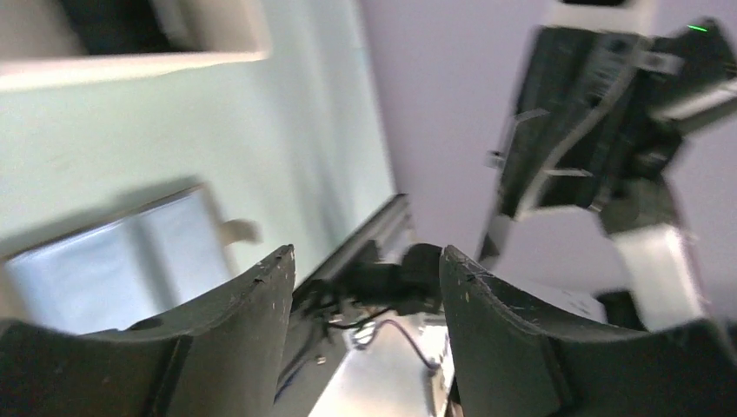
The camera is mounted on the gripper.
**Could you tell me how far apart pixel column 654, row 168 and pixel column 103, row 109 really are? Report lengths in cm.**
41.0 cm

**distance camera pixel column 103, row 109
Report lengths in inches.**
10.1 in

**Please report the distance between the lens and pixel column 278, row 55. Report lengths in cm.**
45.0 cm

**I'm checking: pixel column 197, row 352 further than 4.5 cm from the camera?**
yep

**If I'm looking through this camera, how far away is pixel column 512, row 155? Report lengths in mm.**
196 mm

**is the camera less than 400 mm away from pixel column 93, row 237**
yep

